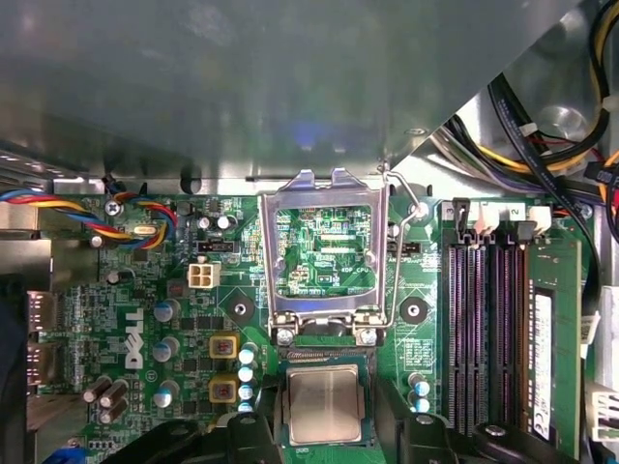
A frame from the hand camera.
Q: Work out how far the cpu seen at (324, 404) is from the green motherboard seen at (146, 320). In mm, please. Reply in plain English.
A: My estimate is 85 millimeters.
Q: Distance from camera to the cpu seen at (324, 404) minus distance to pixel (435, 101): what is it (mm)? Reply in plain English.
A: Close to 79 millimeters.
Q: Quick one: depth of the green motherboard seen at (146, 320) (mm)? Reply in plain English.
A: That's 166 millimeters.
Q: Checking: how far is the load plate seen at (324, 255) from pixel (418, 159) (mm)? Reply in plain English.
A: It comes to 63 millimeters.
